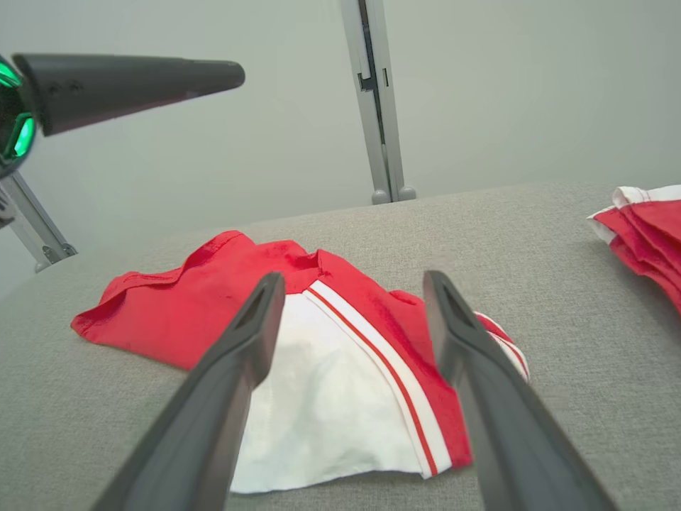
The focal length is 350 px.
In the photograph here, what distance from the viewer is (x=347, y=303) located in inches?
10.67

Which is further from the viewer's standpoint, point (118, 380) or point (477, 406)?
point (118, 380)

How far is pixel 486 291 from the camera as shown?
0.297 meters

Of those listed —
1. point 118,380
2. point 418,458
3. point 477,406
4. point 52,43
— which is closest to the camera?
point 477,406

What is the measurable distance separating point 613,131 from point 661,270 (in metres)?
0.661

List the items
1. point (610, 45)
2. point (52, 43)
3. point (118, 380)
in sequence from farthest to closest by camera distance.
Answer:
point (52, 43)
point (610, 45)
point (118, 380)

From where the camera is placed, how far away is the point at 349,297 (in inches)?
10.81

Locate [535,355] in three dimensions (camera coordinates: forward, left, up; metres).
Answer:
(0.239, -0.135, -0.069)

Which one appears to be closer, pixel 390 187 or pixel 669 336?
pixel 669 336

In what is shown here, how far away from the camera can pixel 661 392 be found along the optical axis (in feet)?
0.661

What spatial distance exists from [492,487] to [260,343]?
5.5 centimetres

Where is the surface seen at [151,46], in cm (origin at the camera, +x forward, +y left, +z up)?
(74.7, 41.5, 46.0)

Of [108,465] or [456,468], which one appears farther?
[108,465]

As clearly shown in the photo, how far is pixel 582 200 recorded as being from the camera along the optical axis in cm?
39.6

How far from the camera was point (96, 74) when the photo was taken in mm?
117

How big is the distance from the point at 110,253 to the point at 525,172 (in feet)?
2.798

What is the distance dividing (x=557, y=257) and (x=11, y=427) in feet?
1.666

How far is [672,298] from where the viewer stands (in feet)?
0.718

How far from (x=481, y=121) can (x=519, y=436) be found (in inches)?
31.70

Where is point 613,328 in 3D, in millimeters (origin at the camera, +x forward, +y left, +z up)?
(243, -194, -52)

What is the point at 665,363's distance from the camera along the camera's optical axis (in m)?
0.214

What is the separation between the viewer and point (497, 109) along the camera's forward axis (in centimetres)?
73.0

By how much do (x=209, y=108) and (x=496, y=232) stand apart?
2.354 ft
